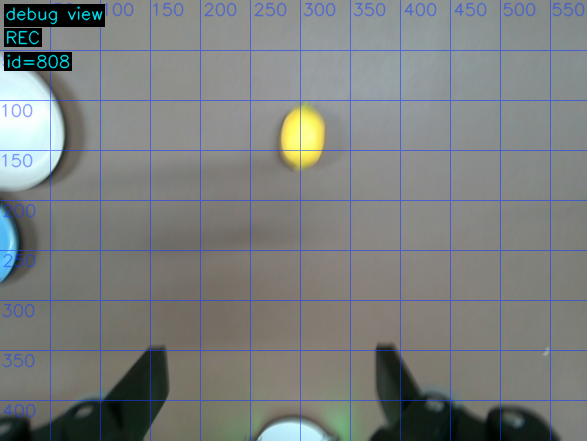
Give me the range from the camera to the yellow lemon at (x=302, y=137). 48.9 cm
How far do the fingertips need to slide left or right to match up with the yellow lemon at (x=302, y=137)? 2.3 cm right
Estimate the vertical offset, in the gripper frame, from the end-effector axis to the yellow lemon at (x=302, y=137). 13.7 cm up
